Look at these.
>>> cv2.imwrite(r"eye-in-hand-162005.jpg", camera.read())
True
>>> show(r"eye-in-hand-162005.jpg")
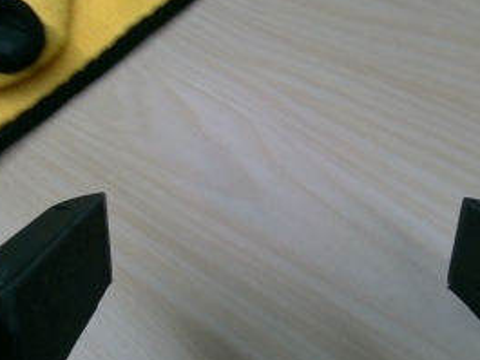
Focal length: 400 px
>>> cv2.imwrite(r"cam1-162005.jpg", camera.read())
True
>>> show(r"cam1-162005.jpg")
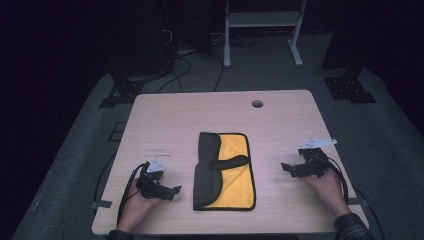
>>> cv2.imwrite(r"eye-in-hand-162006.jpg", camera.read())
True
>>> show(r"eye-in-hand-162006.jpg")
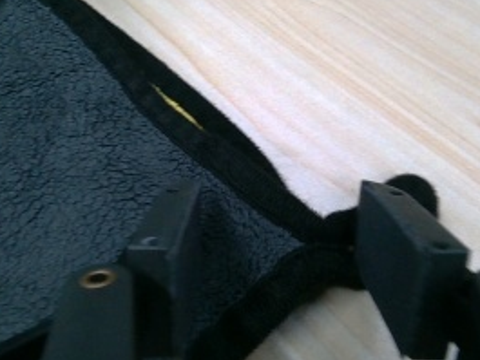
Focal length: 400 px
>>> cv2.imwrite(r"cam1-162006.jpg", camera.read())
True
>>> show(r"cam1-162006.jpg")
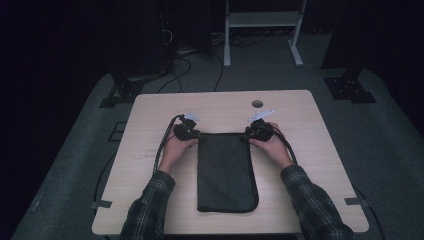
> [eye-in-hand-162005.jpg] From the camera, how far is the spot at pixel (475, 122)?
16.3 cm
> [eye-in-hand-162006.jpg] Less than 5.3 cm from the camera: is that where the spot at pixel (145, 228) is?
no
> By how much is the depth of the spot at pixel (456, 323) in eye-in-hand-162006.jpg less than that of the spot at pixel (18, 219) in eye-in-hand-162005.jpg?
8.3 cm
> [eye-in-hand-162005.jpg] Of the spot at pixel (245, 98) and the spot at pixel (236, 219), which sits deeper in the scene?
the spot at pixel (245, 98)
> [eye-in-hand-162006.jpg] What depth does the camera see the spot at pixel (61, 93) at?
12.8 cm
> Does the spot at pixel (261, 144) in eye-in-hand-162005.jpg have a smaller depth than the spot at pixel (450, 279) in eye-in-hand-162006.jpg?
no
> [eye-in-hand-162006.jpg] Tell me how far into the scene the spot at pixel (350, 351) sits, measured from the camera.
10.0 cm
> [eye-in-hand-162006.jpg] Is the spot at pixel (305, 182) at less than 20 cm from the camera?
yes
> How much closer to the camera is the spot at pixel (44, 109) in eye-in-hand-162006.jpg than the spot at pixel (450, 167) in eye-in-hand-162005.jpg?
3.5 cm
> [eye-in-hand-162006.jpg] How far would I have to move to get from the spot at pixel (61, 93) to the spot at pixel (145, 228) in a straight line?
7.9 cm
